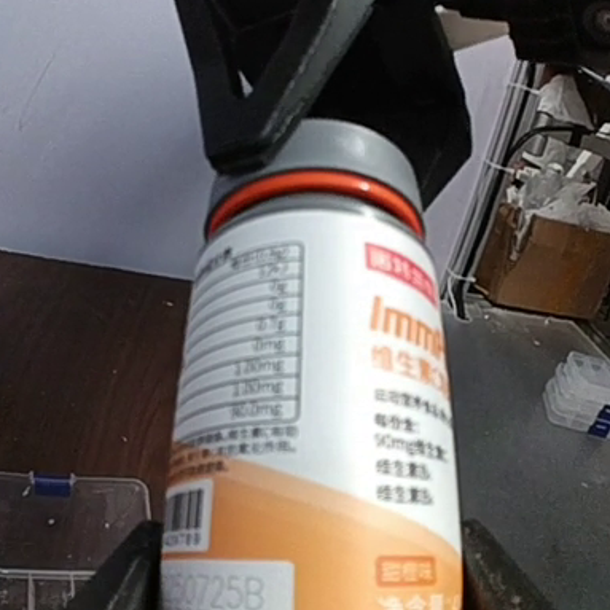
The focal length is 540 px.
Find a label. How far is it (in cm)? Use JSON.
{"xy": [314, 465], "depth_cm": 6.8}
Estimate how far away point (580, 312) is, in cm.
83.0
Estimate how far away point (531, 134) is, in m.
0.673
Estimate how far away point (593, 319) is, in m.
0.844
